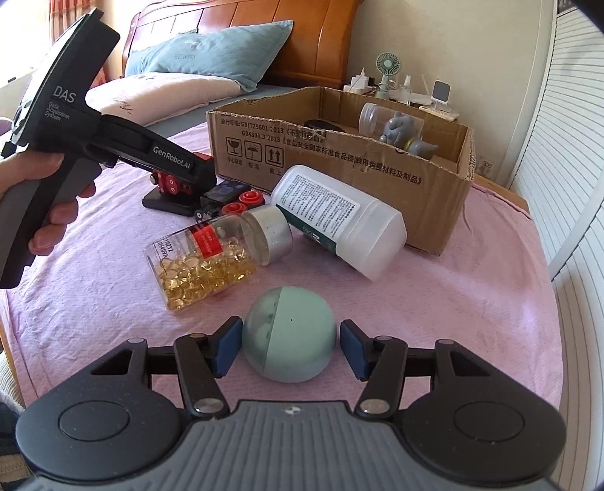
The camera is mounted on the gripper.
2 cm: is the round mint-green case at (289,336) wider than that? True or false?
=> true
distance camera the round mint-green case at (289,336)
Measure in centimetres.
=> roughly 11.8 cm
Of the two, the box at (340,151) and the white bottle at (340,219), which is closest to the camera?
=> the white bottle
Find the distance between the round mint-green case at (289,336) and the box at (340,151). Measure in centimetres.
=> roughly 14.9 cm
